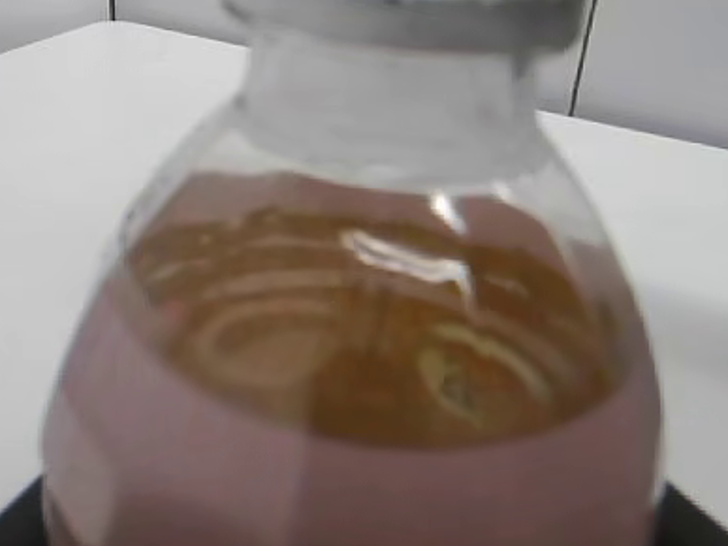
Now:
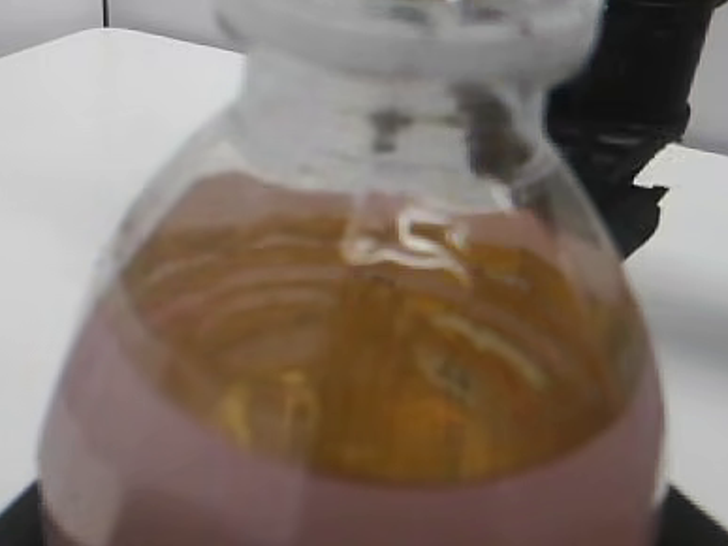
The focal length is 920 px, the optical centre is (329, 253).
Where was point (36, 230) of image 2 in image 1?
[40, 226]
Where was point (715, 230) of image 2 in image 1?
[721, 228]
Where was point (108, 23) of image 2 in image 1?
[115, 17]
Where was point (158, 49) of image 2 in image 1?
[164, 44]
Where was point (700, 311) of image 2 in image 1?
[704, 310]
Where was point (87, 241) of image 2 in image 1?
[90, 238]
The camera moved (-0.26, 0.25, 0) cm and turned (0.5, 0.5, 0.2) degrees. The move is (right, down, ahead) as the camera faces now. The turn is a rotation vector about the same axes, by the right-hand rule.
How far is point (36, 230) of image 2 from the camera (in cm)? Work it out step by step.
In image 1: (40, 226)
Lens distortion: small
Corrected for the turn = (40, 226) rotated by (-0.5, -0.5, -0.2) degrees = (31, 235)
Parallax in x = 31 − 36 = -5 px, too small to triangulate
Depth ≈ 41.4 cm
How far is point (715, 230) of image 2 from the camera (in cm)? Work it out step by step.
In image 1: (721, 228)
Lens distortion: small
Corrected for the turn = (721, 228) rotated by (-0.5, -0.5, -0.2) degrees = (711, 235)
Parallax in y = 235 − 230 = 5 px, too small to triangulate
Depth ≈ 47.5 cm
